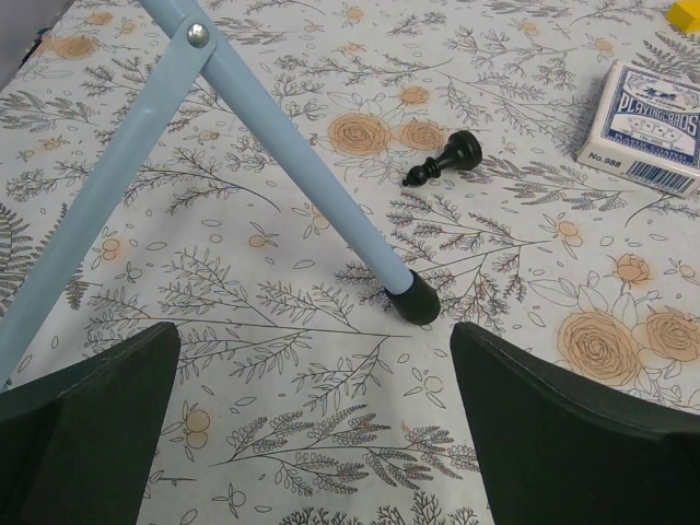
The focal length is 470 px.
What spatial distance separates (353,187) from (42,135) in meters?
0.200

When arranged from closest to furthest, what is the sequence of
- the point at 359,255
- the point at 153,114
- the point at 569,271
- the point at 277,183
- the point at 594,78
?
the point at 153,114 < the point at 359,255 < the point at 569,271 < the point at 277,183 < the point at 594,78

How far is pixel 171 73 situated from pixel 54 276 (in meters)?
0.073

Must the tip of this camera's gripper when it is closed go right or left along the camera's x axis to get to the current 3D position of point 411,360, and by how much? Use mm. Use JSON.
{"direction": "right", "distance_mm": 39}

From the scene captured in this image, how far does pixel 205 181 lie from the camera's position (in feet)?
0.897

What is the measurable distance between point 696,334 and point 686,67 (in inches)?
9.16

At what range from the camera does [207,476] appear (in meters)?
0.189

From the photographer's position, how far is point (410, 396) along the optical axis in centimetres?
21.3

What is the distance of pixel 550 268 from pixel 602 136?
0.094 metres

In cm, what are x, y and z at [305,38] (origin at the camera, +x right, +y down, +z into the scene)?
(-3.4, -16.9, 35.5)

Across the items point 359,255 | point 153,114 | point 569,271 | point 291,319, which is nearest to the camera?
point 153,114

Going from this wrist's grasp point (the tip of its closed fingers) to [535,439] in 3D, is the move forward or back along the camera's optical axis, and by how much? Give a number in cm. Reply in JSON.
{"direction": "back", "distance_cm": 5.4}

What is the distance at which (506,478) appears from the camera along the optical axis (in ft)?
0.356

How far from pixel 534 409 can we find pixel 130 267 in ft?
0.691

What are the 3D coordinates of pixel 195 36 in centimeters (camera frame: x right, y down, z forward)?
(-4.5, -6.6, 13.5)

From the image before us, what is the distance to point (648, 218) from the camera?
0.280 metres

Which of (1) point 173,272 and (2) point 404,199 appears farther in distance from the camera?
(2) point 404,199

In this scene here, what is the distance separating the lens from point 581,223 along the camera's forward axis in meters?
0.275

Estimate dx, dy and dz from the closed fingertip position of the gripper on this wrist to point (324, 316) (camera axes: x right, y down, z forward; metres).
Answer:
(-0.002, 0.006, 0.083)

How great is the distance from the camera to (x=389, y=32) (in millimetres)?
366

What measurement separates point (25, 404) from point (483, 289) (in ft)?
0.693

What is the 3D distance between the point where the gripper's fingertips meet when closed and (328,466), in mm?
79

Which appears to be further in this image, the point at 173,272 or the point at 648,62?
the point at 648,62

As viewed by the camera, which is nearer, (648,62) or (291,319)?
(291,319)

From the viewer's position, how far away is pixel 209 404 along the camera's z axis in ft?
0.671

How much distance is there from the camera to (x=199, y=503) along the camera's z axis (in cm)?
18.3

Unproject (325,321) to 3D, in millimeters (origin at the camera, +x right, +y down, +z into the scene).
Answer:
(-12, 29, 230)
